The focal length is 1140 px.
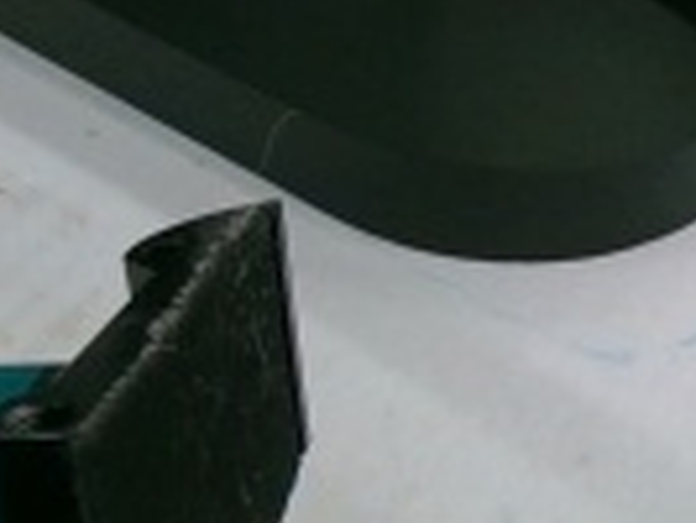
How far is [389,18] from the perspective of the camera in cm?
33.4

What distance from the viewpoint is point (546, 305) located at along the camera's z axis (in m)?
0.257

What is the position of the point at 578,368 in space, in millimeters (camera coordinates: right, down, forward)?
(50, 23, 244)

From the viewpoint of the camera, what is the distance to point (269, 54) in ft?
1.062

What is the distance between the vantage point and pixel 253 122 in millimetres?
278

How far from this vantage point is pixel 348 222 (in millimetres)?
278

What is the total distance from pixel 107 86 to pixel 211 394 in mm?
227

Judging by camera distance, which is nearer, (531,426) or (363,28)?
(531,426)

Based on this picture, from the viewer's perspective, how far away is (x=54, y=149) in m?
0.301

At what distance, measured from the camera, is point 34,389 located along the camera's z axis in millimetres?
86

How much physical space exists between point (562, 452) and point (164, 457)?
0.503 ft

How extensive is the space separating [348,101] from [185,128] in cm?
4.2

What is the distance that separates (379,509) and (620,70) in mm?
153

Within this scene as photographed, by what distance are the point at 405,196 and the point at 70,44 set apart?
0.340ft

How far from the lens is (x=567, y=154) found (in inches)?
11.44

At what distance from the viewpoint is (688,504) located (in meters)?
0.218

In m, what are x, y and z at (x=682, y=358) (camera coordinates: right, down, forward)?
(0.074, 0.021, 0.244)

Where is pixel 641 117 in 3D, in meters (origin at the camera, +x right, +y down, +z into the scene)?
(0.079, -0.039, 0.300)

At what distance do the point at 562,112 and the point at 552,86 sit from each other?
0.035 feet
